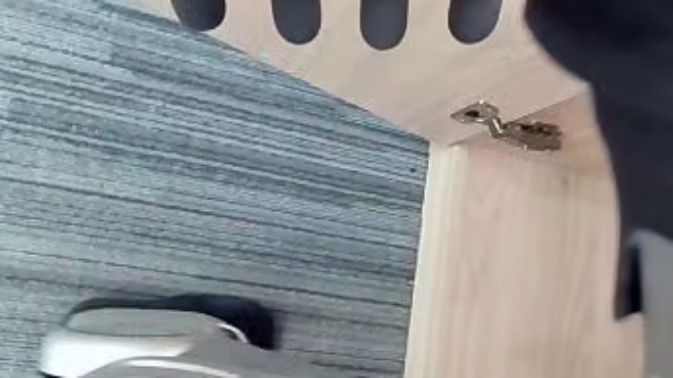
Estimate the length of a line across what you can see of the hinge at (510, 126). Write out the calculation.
True size ≈ 10.7 cm
Opposite edges: (458, 109), (560, 144)
Size in the image = √((560 − 458)² + (144 − 109)²) = 108 px
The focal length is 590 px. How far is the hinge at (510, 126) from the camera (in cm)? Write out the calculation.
Depth = focal length × true size / size in the image = 590 × 10.7 / 108 = 58.5 cm
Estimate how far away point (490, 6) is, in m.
0.150
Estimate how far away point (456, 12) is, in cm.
15.7
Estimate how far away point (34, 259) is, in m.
0.555
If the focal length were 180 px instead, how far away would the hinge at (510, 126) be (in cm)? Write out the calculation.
Depth = focal length × true size / size in the image = 180 × 10.7 / 108 = 17.8 cm
